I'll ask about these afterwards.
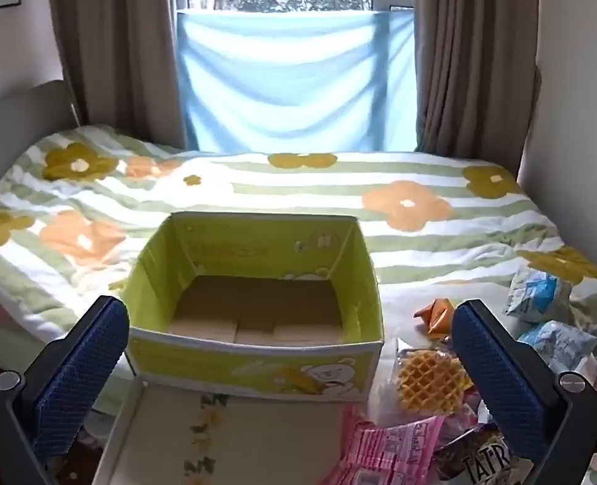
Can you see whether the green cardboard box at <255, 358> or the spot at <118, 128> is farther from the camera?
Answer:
spot at <118, 128>
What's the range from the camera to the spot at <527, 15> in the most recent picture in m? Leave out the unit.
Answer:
1.140
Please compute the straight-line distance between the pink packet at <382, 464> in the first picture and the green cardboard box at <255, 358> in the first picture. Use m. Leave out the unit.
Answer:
0.174
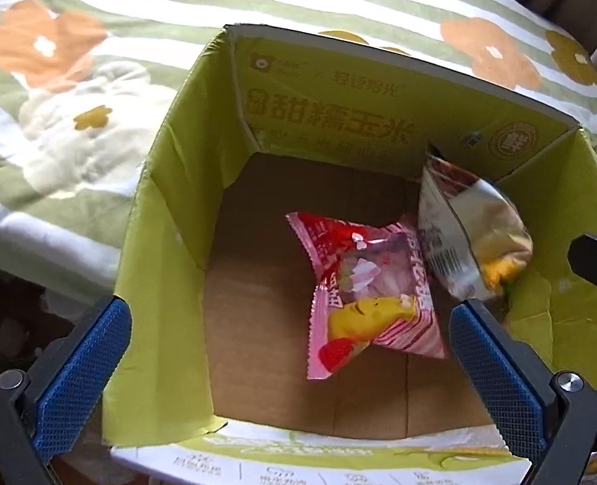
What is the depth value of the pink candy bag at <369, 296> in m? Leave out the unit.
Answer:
0.234
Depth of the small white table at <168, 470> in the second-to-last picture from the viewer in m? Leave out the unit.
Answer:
0.370
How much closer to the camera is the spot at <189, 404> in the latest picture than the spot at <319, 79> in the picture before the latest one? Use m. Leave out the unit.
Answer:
1.405
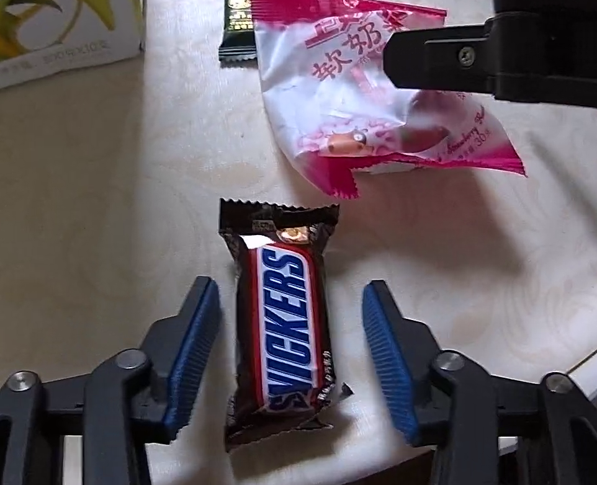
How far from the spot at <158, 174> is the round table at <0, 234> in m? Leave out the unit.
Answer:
0.075
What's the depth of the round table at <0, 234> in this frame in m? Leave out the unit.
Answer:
0.123
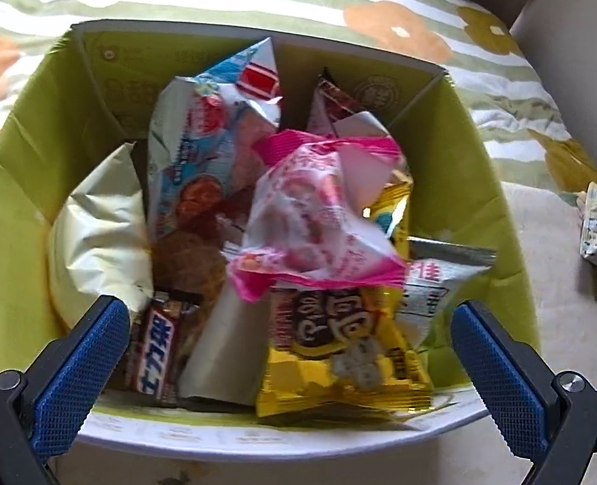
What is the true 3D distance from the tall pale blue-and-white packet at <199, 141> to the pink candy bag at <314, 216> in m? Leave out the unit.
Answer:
0.080
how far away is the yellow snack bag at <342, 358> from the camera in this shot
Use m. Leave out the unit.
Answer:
0.172
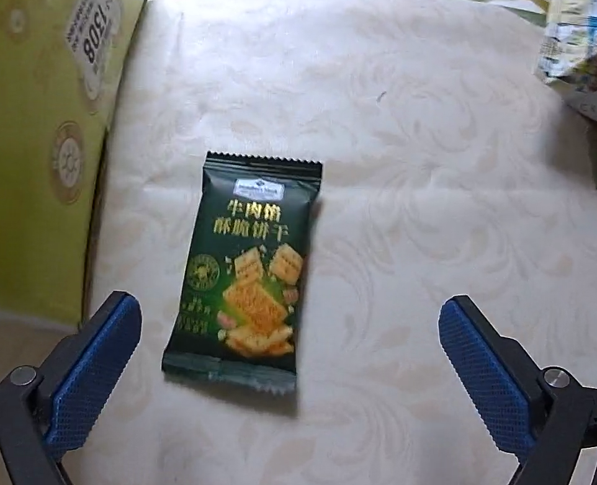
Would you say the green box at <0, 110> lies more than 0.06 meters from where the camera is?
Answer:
Yep
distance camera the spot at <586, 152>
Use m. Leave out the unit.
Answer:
0.181
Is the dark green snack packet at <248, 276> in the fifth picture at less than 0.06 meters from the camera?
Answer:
Nope
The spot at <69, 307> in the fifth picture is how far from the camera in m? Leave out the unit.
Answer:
0.134
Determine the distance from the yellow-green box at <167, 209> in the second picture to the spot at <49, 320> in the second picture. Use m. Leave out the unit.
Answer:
0.863
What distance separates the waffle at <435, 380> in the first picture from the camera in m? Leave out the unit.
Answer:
0.402
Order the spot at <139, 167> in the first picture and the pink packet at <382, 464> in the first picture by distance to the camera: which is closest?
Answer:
pink packet at <382, 464> in the first picture
